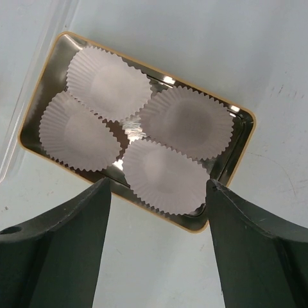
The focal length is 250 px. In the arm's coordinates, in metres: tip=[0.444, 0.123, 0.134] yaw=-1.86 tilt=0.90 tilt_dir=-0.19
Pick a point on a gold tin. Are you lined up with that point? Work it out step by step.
Gold tin: at (241, 151)
Spot straight below the gripper: (170, 173)
Gap right in the image ≈ 0.064 m
Gap up in the image ≈ 0.020 m
Image right, in the arm's axes = (cos(yaw), sin(yaw)) = (cos(-1.86), sin(-1.86)) = (-0.285, -0.958)
Image up, in the arm's axes = (-sin(yaw), cos(yaw)) = (0.958, -0.285)
Move = gap right · image right + gap up · image up = 0.064 · (-0.285, -0.958) + 0.020 · (0.958, -0.285) = (0.001, -0.067) m
Target = tip + move = (0.444, 0.123) + (0.001, -0.067) = (0.445, 0.056) m
Length of the move = √(0.001² + (-0.067)²) = 0.067 m
Lined up (within 0.02 m)? 0.067 ≥ 0.02, so no
